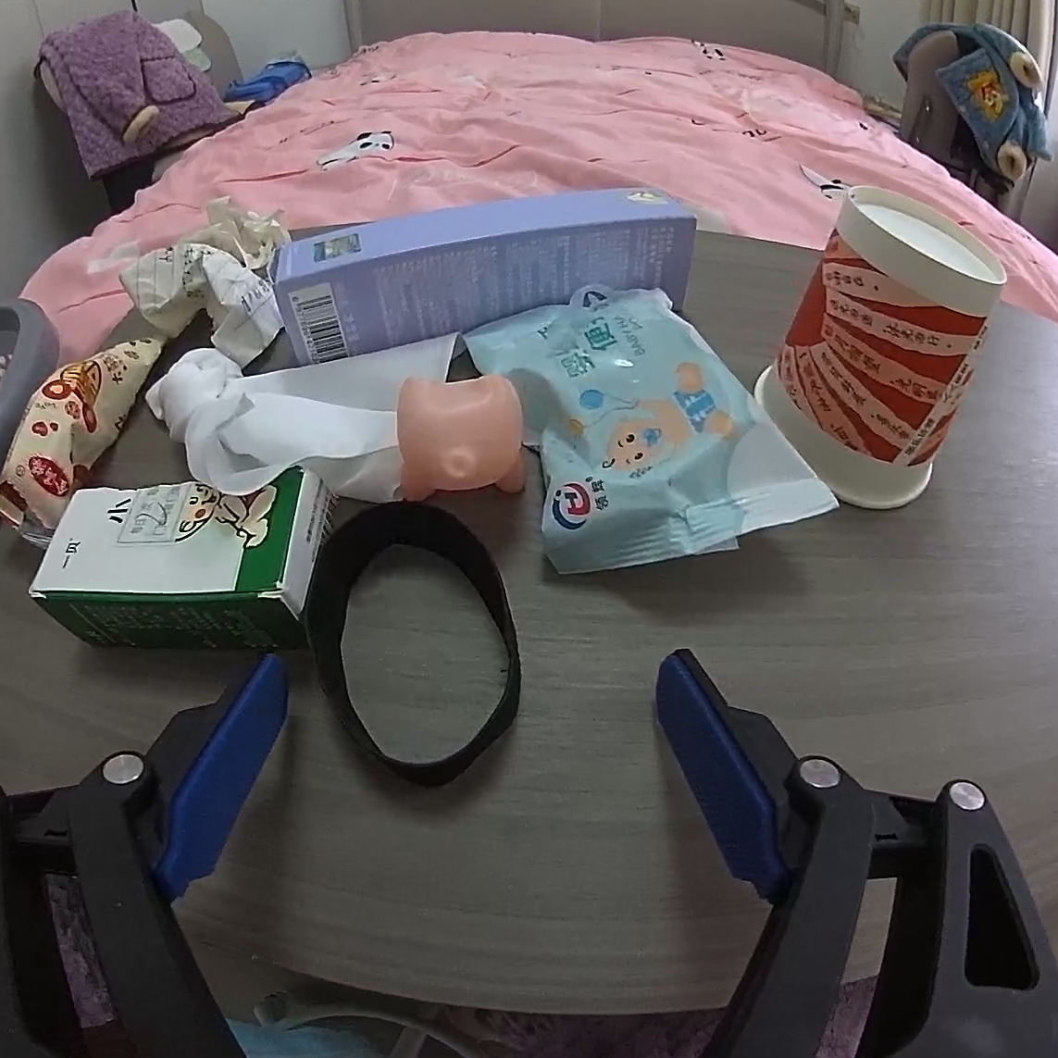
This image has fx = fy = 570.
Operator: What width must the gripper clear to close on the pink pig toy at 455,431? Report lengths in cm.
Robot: The pink pig toy at 455,431: about 2.8 centimetres.
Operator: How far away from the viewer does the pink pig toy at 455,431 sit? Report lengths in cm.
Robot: Maybe 12.6 centimetres.
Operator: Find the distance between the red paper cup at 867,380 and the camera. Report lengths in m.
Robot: About 0.124 metres from the camera.
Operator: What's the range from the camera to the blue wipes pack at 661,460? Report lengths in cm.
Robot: Roughly 13.0 centimetres.
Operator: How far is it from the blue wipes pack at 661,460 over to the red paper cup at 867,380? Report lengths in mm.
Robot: The distance is about 66 millimetres.
